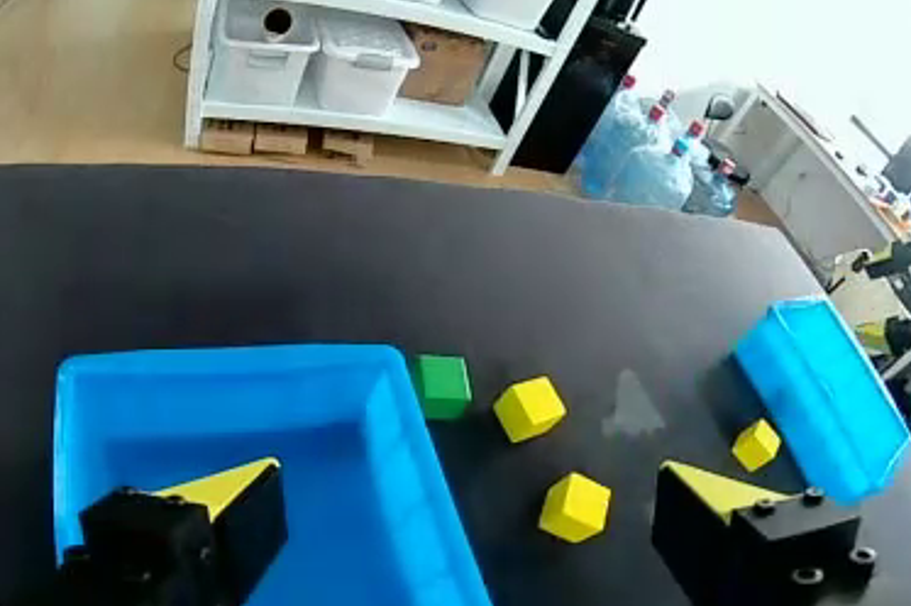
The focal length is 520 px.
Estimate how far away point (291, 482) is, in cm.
25.1
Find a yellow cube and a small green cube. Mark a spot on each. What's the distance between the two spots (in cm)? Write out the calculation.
Yellow cube: pixel (577, 502), depth ~ 28.3 cm
Small green cube: pixel (440, 379), depth ~ 31.1 cm
Gap in the image plane ~ 10.9 cm
Depth gap = 31.1 - 28.3 = 2.8 cm
Straight-line distance = sqrt(gap in the image plane**2 + depth gap**2) = sqrt(10.9**2 + 2.8**2) = 11.3 cm
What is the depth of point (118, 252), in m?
0.29
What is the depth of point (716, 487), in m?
0.09
